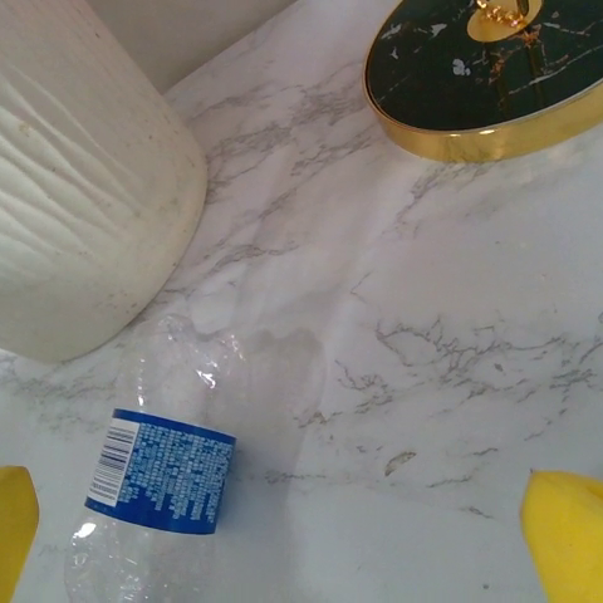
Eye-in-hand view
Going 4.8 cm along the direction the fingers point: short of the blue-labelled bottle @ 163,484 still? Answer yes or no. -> Yes.
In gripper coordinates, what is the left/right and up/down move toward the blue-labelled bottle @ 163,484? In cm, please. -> Left: 4.6 cm, down: 7.5 cm.
